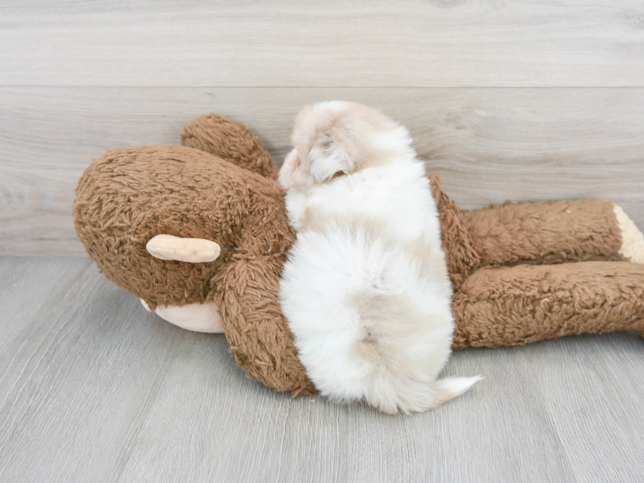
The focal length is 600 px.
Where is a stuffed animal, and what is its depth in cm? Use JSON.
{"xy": [246, 239], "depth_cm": 44.2}
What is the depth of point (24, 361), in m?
0.46
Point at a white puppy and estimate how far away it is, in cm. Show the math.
Location: (366, 262)
Opposite edges: (335, 102), (395, 411)
Apparent span = sqrt((395 - 335)^2 + (411 - 102)^2) = 315 px
Actual span: about 21.8 cm
Depth = focal length * actual span / apparent span = 600 * 21.8 / 315 = 41.5 cm
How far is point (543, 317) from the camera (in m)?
0.45
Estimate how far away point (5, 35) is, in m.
0.49
